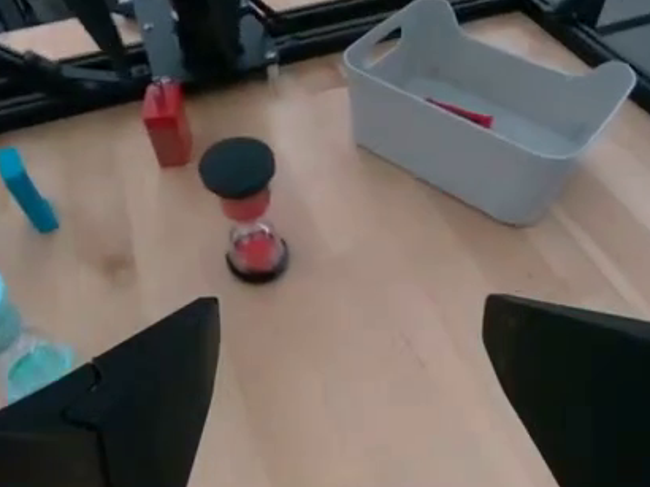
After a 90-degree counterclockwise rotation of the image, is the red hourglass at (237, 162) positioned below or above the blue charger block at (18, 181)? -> Above
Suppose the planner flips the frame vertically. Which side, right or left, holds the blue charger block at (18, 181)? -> Left
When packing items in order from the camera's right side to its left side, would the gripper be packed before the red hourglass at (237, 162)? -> Yes
